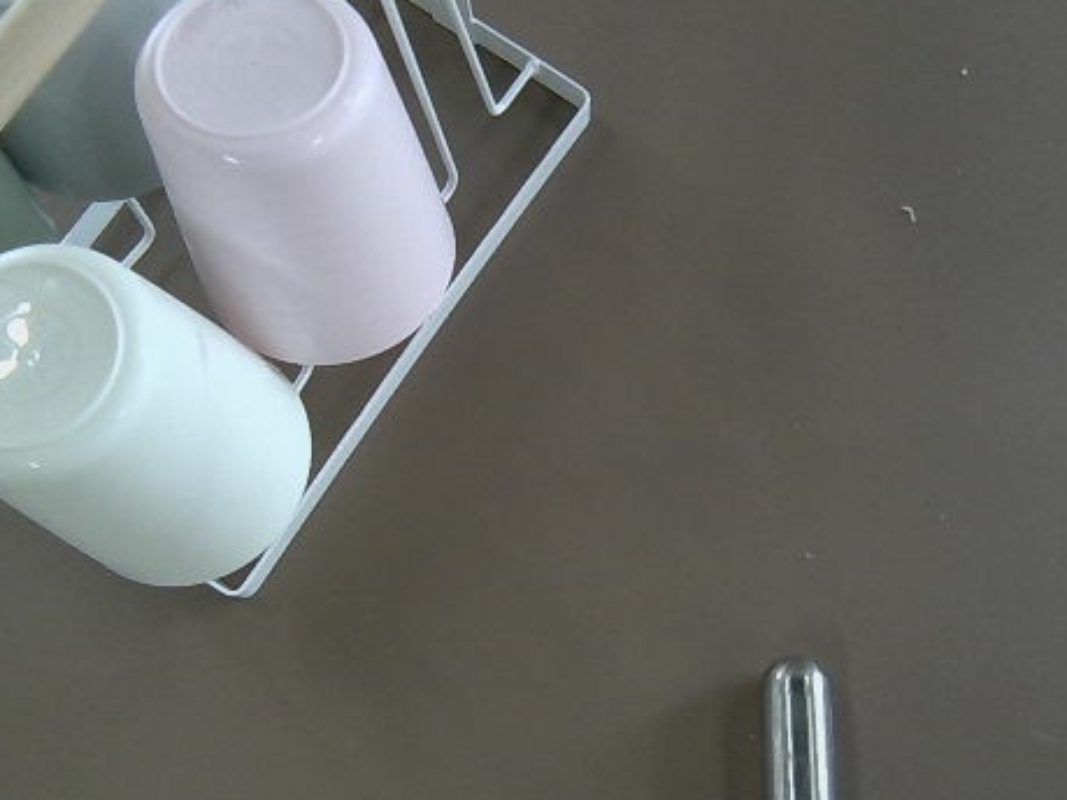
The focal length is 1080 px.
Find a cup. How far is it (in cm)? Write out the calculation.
Location: (77, 389)
Edge pixels: (40, 522), (185, 305)
Size in the image = sqrt((185 - 40)^2 + (522 - 305)^2) = 261 px
Real size ≈ 6.1 cm
Distance from the camera = focal length * real size / size in the image = 1080 * 6.1 / 261 = 25.2 cm
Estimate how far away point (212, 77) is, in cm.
25.0
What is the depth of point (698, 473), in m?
0.403
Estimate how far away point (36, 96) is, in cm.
28.3
